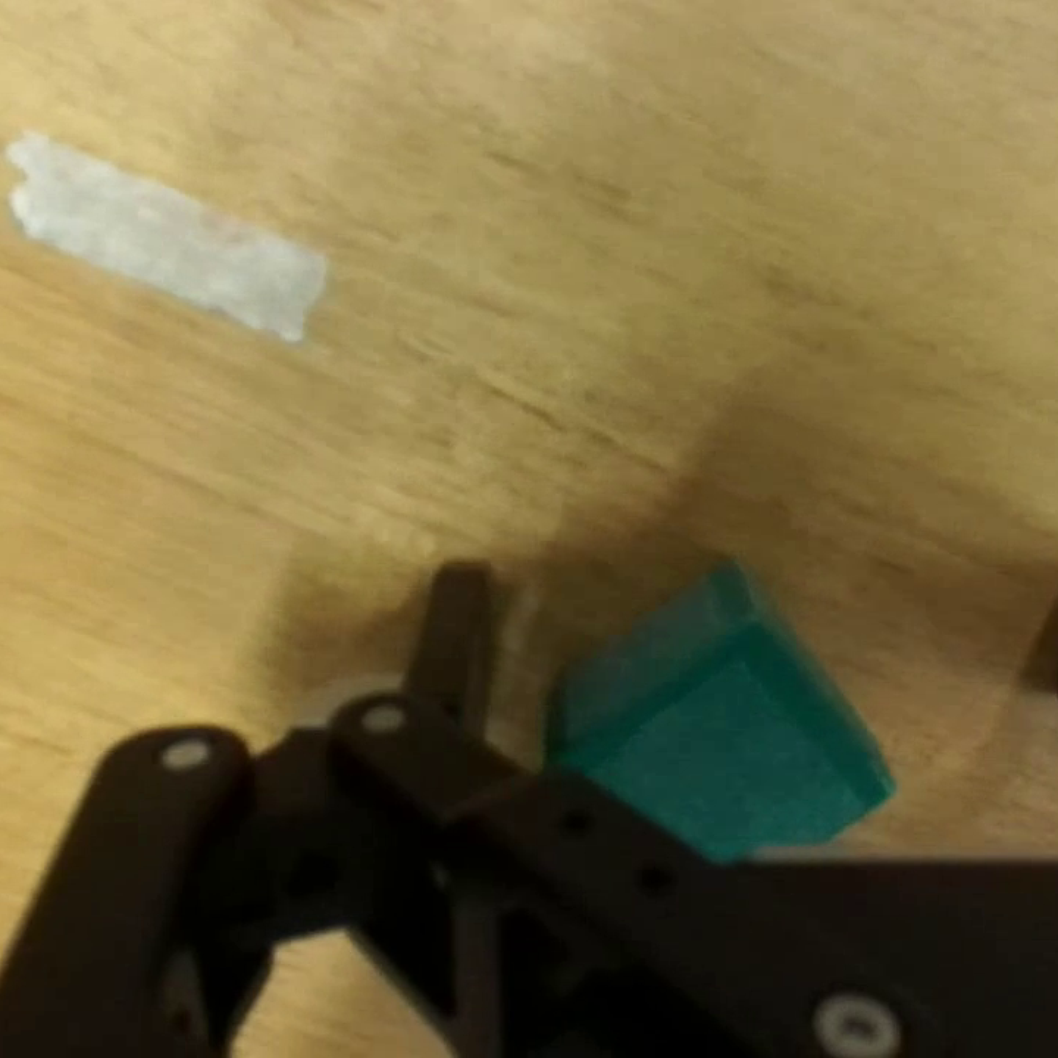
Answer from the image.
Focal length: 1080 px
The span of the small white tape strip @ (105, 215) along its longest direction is 0.039 meters.
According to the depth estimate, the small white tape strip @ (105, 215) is 0.140 meters from the camera.
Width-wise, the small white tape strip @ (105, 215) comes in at 0.013 meters.
